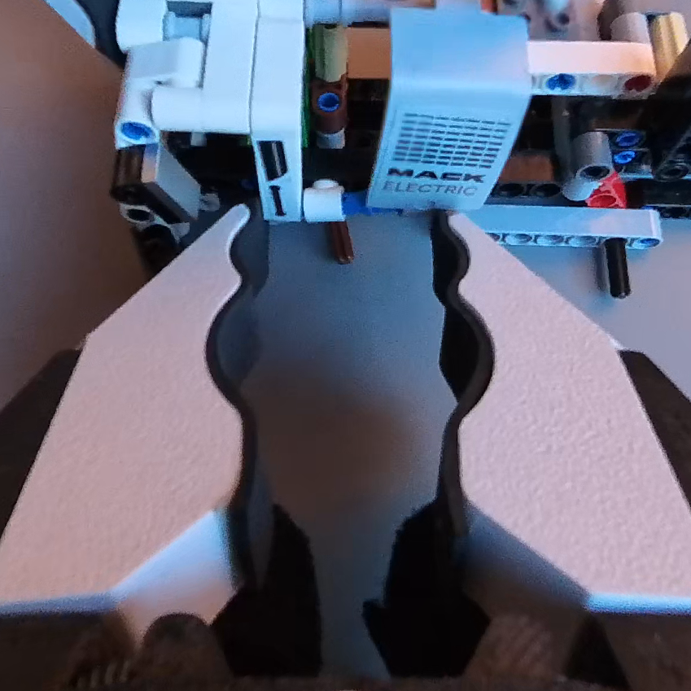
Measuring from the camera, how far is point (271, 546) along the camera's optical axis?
0.486ft

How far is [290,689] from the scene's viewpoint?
0.183 ft

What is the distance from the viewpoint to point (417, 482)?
15.3 cm

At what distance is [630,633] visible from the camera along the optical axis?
0.063m

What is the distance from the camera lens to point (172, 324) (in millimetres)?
99

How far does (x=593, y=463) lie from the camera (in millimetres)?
78

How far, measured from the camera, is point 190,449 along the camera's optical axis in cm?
8.1

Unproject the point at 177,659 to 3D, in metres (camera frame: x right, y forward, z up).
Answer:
(-0.015, 0.061, -0.027)

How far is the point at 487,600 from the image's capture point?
7.5 cm

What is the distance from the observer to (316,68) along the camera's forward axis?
127 mm
